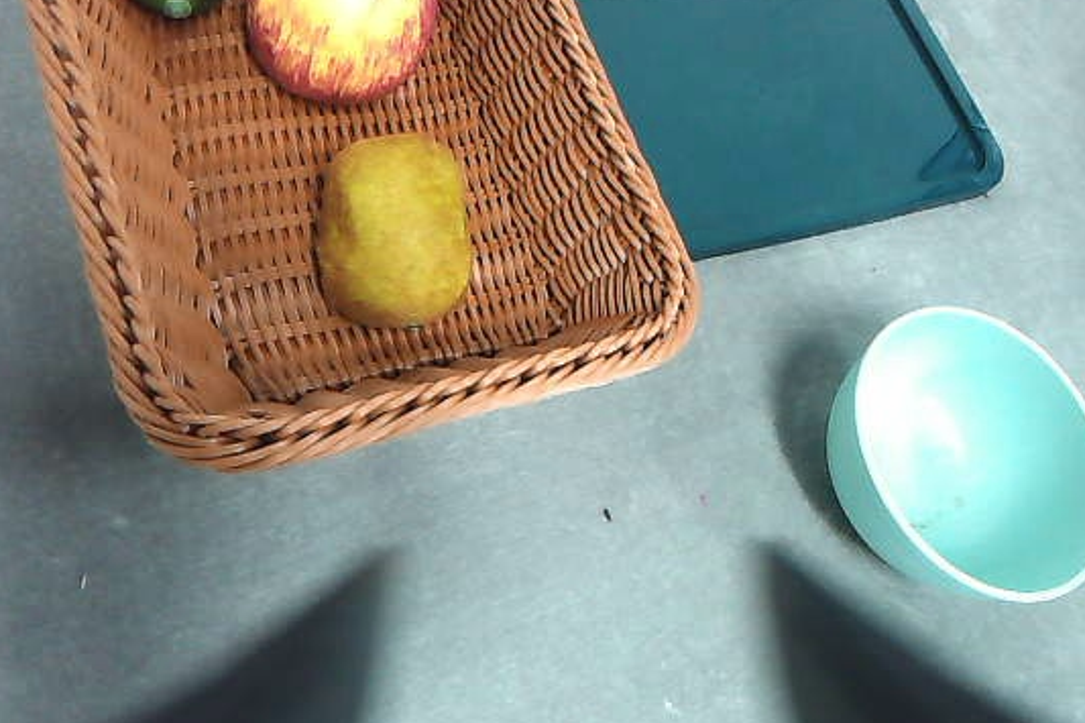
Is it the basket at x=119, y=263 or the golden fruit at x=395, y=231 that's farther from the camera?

golden fruit

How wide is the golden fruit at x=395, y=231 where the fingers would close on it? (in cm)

5

